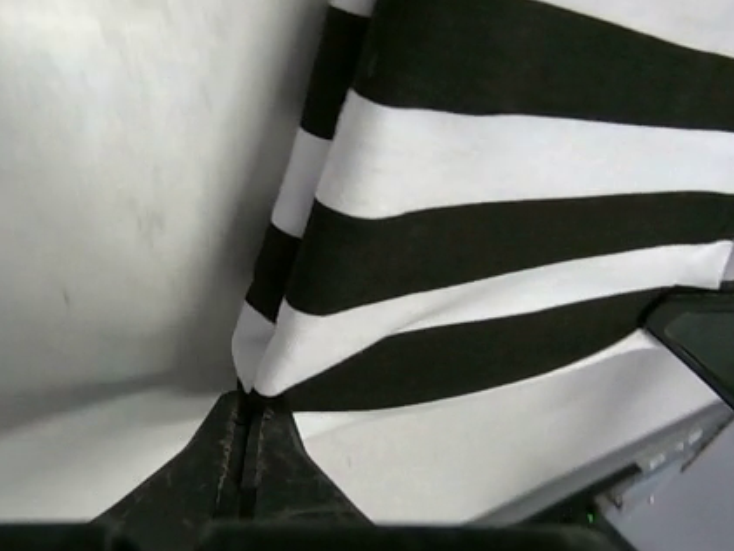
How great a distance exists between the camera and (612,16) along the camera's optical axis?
0.500 ft

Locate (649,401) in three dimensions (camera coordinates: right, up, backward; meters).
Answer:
(0.184, -0.084, -0.468)

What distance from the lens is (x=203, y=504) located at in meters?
0.082

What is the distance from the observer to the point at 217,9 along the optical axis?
104mm

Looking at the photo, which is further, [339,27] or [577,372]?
[577,372]

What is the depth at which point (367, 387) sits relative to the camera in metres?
0.174

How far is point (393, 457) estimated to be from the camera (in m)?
0.258

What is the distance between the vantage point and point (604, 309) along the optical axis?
0.246m

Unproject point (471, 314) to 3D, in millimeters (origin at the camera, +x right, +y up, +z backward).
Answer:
(27, -11, -186)

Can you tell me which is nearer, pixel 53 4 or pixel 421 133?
pixel 53 4

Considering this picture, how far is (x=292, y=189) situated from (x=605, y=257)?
0.124 metres

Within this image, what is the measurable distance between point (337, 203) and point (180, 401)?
64 millimetres

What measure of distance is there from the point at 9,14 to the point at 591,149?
13.5cm

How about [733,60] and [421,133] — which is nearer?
[421,133]

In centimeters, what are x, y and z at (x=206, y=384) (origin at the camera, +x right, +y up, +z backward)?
(-3.8, -2.6, -15.8)

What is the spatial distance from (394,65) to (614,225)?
0.116 meters

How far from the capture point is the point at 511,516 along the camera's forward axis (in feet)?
1.438

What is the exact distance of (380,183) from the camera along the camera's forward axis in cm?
12.7

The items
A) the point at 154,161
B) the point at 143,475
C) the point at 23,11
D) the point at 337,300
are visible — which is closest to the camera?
the point at 23,11

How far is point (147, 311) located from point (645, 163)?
5.57 inches

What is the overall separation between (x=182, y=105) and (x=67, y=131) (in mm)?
19

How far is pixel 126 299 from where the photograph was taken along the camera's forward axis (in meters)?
0.126

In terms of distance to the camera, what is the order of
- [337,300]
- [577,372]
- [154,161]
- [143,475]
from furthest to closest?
1. [577,372]
2. [143,475]
3. [337,300]
4. [154,161]
